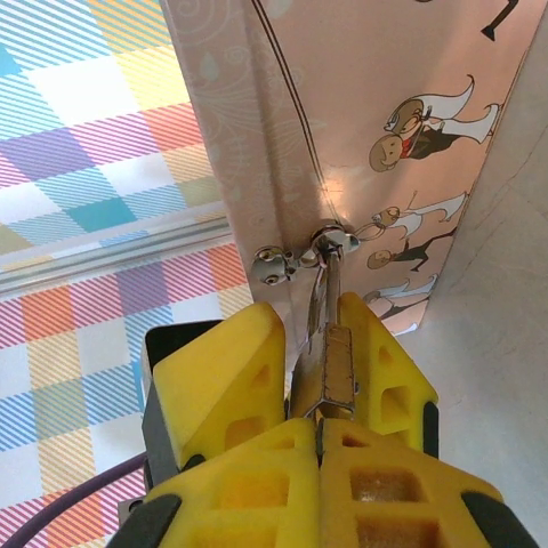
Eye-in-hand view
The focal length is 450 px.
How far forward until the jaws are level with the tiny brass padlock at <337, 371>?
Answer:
I'd say 17 millimetres.
